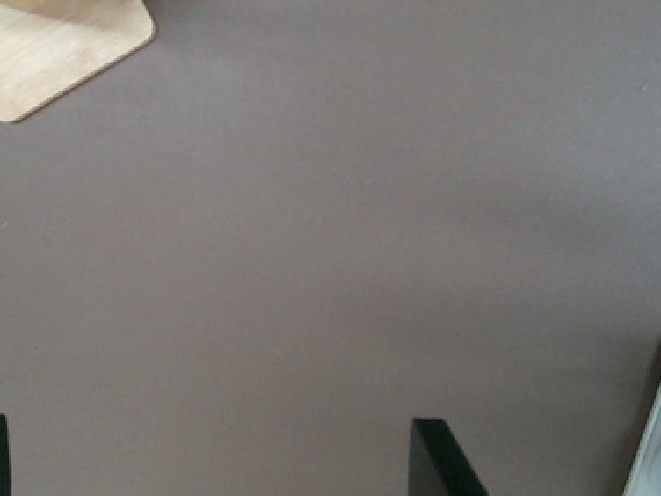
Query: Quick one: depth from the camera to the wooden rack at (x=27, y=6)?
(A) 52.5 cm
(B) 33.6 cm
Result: A
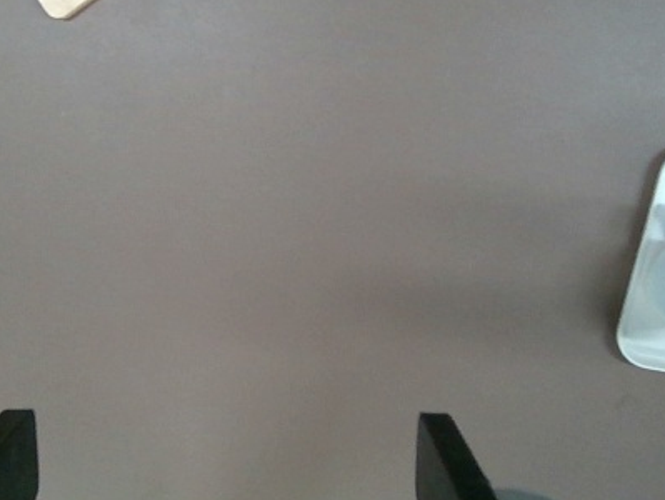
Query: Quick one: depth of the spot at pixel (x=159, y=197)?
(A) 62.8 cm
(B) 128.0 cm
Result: A
